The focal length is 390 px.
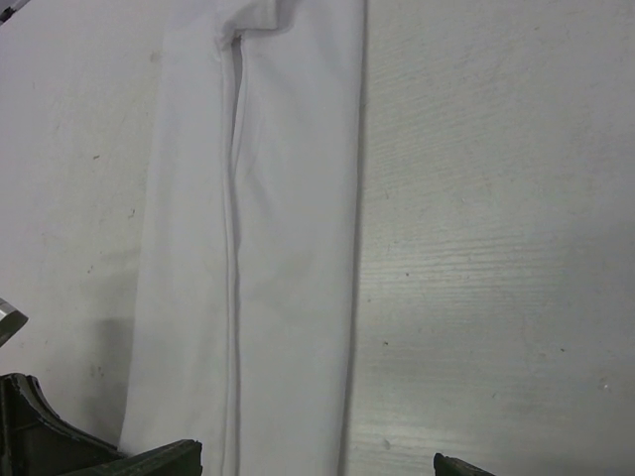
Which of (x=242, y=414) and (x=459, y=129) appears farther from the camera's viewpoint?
(x=242, y=414)

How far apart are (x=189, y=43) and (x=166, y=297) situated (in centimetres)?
19.8

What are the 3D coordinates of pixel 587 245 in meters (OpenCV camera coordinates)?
(0.116, 0.004, 0.165)

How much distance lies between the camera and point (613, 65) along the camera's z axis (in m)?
0.164

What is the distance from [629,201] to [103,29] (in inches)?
17.03

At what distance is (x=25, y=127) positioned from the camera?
1.437ft

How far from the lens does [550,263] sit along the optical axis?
0.564ft

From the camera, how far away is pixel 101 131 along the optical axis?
0.359 m

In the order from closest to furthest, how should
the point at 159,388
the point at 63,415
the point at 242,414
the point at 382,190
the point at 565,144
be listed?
the point at 565,144 < the point at 382,190 < the point at 242,414 < the point at 159,388 < the point at 63,415

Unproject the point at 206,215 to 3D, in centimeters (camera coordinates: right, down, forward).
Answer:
(-7.8, -1.5, 28.1)

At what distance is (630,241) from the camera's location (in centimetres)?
15.8

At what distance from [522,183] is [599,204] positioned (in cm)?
3.1

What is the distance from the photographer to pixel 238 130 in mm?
271

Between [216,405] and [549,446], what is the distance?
0.199m

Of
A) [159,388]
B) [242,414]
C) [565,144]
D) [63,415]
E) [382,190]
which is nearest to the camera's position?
[565,144]

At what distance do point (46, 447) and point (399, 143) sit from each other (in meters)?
0.299

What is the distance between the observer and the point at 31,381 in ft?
0.894

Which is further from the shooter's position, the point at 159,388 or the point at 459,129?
the point at 159,388

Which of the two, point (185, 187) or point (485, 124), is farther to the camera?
point (185, 187)

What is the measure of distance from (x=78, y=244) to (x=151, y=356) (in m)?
0.144

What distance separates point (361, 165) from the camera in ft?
0.727

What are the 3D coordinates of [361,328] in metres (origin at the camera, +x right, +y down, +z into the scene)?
(0.025, 0.051, 0.216)

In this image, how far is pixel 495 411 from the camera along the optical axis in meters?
0.180
